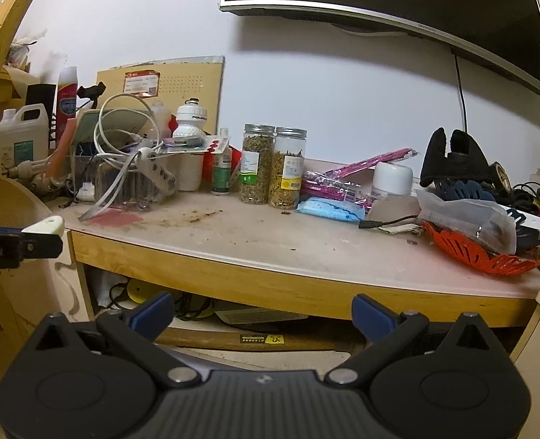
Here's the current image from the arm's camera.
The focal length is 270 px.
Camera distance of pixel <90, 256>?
32.2 cm
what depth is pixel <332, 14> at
47.8 cm
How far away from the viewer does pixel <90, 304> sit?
36.9 cm
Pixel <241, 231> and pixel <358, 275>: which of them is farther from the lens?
Pixel <241, 231>
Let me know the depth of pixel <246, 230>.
37.4 cm
